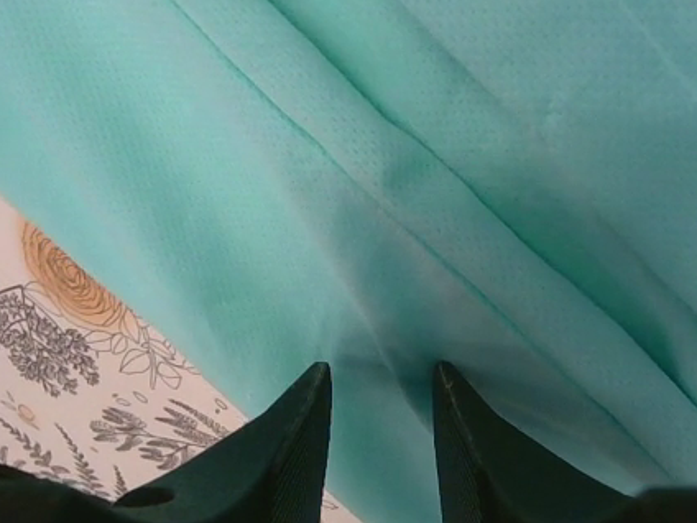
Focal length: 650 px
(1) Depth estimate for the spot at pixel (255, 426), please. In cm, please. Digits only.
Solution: 10.3
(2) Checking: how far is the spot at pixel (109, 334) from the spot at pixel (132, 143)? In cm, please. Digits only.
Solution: 7.3
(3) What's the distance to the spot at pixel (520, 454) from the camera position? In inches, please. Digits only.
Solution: 3.5
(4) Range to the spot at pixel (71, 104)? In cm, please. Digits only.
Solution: 15.6
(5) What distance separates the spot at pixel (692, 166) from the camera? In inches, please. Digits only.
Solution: 4.0
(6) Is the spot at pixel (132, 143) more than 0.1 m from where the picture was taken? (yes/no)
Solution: Yes
